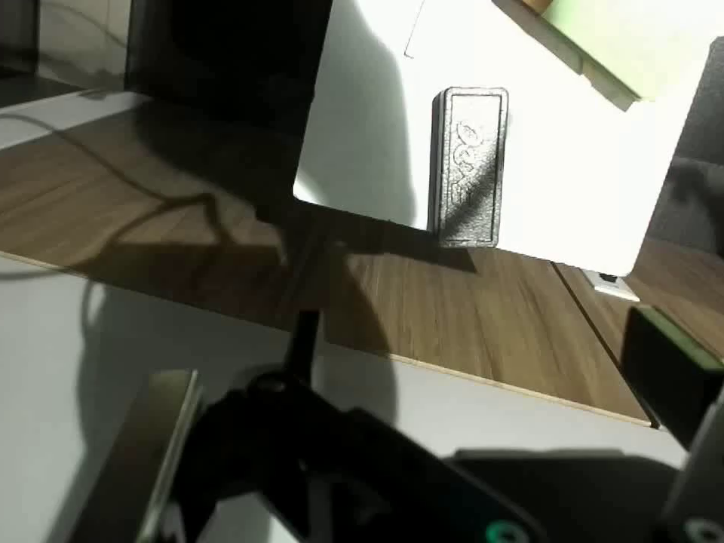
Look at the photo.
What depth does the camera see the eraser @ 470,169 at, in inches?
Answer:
roughly 18.1 in
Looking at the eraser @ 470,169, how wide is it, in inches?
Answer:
roughly 2.4 in
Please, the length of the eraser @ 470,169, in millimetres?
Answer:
roughly 130 mm
